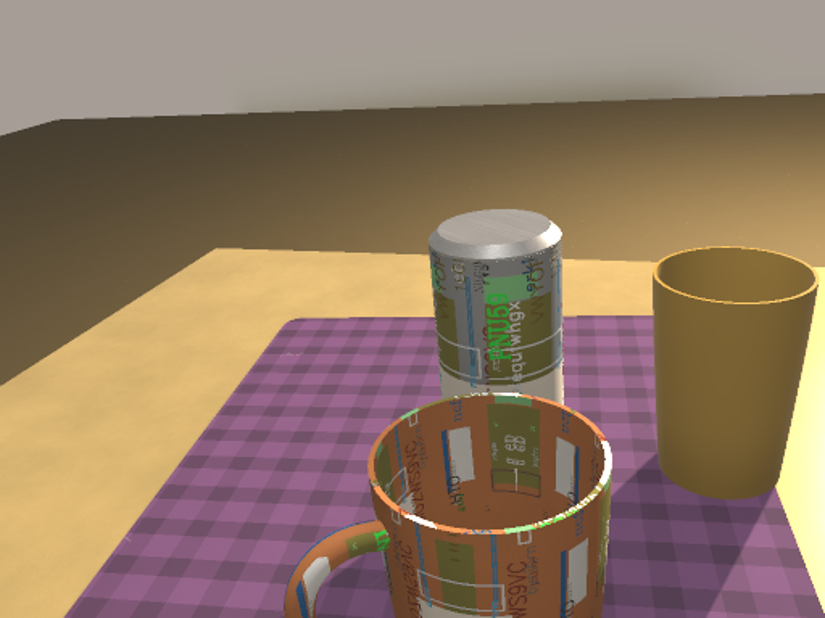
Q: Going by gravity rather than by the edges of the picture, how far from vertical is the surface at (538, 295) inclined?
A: about 0°
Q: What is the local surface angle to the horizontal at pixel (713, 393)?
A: about 87°
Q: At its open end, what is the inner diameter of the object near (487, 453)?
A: about 8 cm
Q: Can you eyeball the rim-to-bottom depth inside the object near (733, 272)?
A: about 10 cm
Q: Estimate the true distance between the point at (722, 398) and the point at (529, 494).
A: about 9 cm
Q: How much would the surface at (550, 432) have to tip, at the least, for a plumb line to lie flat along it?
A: about 1°
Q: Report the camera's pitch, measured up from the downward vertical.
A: about 66°
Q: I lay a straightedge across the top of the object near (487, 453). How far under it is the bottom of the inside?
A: about 8 cm
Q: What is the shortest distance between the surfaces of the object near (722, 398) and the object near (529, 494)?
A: about 8 cm
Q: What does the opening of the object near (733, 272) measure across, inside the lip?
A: about 6 cm
